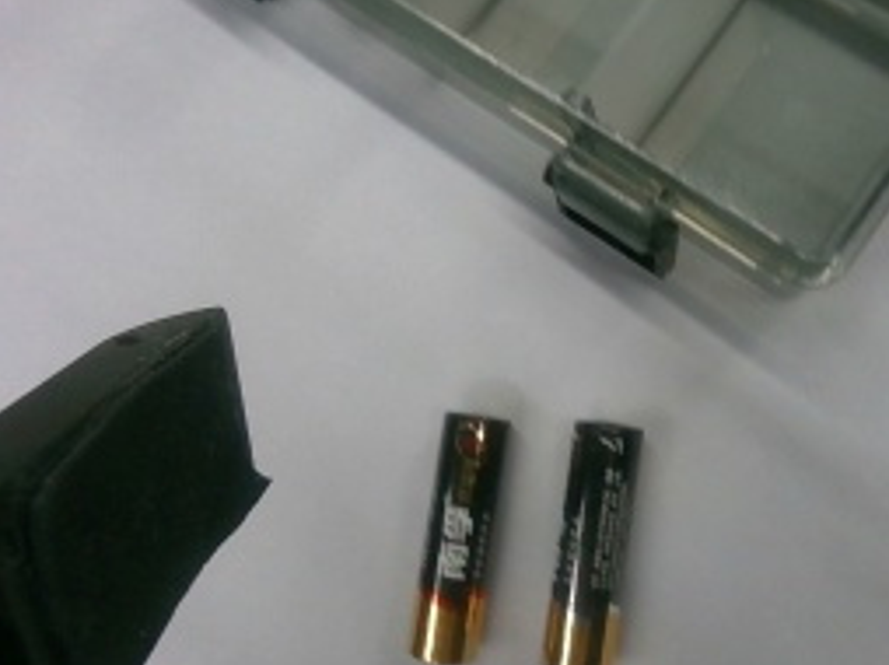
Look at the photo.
the black-and-gold AA battery located at (470,453) - width	1 centimetre
longest side of the black-and-gold AA battery located at (470,453)	5 centimetres
